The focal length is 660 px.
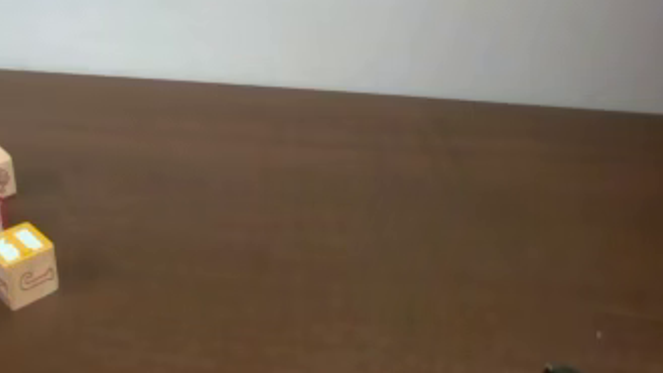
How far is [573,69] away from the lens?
0.654 metres

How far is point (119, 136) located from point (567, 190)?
1.145 feet

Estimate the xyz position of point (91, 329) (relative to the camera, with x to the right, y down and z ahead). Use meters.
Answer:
(-0.126, 0.076, 0.333)

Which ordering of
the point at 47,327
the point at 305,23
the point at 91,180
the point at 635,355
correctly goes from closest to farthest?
the point at 47,327 → the point at 635,355 → the point at 91,180 → the point at 305,23

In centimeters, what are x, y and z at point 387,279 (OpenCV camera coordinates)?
(3.2, 5.5, 40.6)

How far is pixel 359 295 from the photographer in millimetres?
389

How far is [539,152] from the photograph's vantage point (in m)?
0.579

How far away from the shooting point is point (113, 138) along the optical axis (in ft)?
1.678

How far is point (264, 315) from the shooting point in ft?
1.192

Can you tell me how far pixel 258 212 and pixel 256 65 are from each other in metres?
0.226

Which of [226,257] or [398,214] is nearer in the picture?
[226,257]

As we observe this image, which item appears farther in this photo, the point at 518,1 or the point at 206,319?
the point at 518,1

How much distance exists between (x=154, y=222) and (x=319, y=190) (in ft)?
0.412

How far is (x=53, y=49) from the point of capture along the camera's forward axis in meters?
0.603

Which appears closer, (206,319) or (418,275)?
(206,319)

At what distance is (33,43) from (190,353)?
413 millimetres

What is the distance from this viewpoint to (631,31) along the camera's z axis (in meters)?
0.637

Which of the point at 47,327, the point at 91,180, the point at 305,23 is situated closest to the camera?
the point at 47,327

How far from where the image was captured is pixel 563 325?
39.4cm

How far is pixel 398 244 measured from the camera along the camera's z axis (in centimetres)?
43.9

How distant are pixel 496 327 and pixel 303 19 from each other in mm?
343

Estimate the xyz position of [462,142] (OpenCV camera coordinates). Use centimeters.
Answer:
(10.8, -3.8, 58.2)

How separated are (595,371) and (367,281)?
12.3cm
